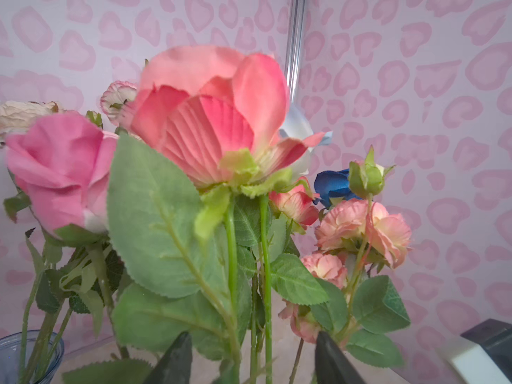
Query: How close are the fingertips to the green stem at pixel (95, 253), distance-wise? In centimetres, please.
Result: 12.4 centimetres
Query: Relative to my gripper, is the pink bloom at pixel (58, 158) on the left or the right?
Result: left
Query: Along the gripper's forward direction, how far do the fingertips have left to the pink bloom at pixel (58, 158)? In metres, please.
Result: 0.042 metres
